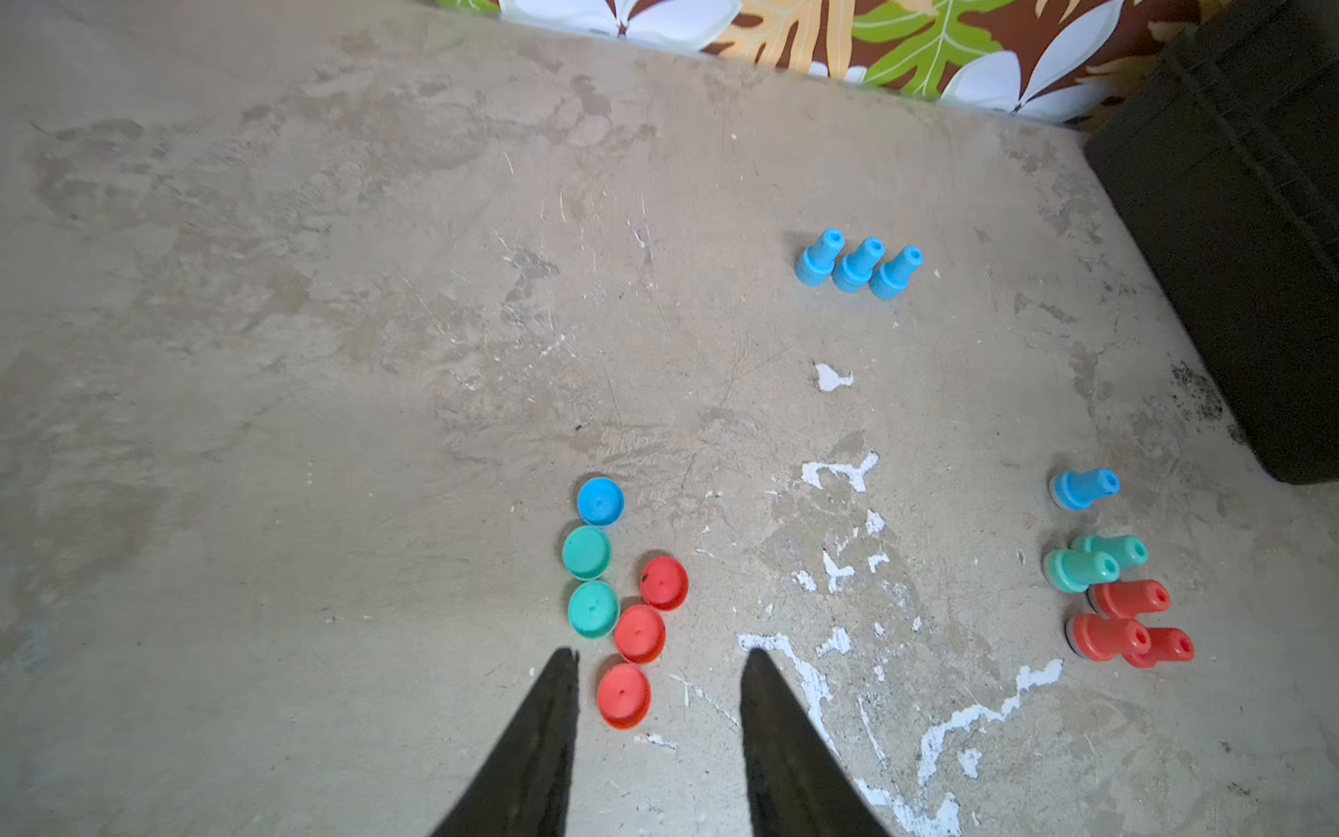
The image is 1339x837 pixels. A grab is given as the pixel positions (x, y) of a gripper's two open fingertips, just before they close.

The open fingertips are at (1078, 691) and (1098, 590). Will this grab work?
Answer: No

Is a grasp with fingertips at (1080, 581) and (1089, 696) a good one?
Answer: No

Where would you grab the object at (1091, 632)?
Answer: [[1084, 594], [1092, 684]]

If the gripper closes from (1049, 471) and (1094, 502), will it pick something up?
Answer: Yes

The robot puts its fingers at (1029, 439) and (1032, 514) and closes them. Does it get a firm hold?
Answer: No

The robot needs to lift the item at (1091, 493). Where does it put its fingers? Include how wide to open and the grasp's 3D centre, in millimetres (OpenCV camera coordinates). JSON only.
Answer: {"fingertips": [[1066, 455], [1075, 531]], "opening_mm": 56, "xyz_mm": [295, 55, 340]}

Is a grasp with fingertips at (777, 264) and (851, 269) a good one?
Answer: No

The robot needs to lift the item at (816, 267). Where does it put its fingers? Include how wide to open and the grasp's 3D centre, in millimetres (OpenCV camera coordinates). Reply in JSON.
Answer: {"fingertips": [[797, 232], [833, 303]], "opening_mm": 65, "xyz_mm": [118, -105, 366]}

